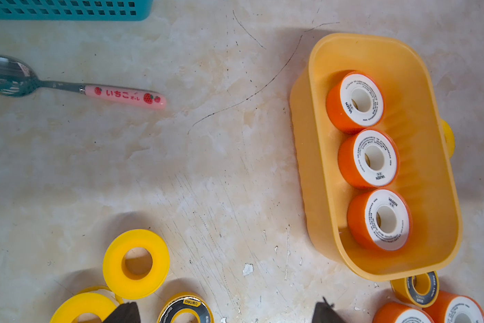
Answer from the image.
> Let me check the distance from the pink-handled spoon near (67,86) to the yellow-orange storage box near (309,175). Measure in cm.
The distance is about 26.7 centimeters.
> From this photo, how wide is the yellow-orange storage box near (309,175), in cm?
The yellow-orange storage box near (309,175): about 16.5 centimeters.
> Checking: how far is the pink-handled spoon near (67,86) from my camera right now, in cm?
The pink-handled spoon near (67,86) sits about 23.5 centimeters away.
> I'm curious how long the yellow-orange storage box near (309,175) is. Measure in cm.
close to 24.2 centimeters
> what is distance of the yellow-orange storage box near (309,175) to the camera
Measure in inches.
Maybe 9.9 inches.
